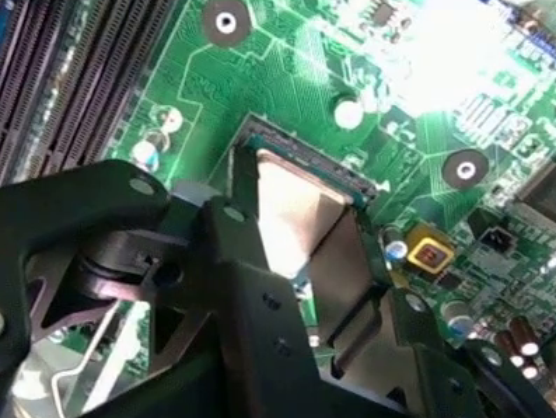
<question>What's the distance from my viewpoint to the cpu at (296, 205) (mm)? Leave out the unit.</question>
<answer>154</answer>
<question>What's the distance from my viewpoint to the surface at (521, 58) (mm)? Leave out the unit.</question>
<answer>140</answer>
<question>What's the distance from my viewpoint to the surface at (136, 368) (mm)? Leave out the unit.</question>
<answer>186</answer>
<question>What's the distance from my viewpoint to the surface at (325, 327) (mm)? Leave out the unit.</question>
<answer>140</answer>
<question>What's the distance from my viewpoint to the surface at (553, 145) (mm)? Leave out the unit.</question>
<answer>152</answer>
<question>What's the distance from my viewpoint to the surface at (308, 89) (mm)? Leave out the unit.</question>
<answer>145</answer>
